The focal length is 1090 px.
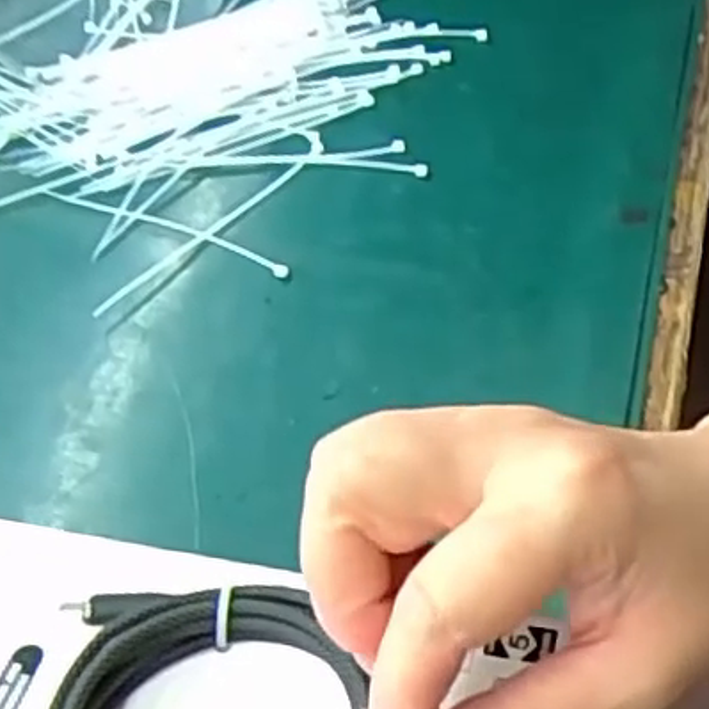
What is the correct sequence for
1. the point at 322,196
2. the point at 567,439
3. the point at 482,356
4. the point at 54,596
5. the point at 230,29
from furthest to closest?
the point at 230,29, the point at 322,196, the point at 482,356, the point at 54,596, the point at 567,439

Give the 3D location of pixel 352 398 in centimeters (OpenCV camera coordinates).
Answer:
(0.0, 1.6, 38.8)

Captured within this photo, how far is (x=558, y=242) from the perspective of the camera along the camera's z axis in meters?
0.415

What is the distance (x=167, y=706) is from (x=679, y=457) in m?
0.136

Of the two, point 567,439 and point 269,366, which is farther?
point 269,366

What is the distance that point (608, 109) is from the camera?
46.3 centimetres

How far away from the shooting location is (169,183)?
46.5 centimetres

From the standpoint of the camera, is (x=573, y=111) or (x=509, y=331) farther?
(x=573, y=111)

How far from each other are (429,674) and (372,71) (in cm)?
33.2

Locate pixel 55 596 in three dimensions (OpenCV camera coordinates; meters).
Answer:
(-0.076, 0.062, 0.288)

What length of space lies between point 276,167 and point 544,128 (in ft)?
0.373

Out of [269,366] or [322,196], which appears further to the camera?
[322,196]

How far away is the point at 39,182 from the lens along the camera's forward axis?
47.4 cm

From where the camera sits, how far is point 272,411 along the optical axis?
0.391 metres

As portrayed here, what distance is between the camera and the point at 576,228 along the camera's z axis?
0.419 m

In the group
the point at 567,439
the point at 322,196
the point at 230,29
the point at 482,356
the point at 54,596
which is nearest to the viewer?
the point at 567,439

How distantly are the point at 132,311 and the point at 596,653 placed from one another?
25.1 cm

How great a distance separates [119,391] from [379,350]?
95 millimetres

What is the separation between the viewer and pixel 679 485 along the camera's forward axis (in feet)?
0.762

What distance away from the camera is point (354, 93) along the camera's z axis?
481 millimetres

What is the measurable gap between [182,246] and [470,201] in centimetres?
11.5

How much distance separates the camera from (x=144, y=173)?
0.469 meters

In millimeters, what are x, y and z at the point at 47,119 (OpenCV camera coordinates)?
(-130, -100, 493)
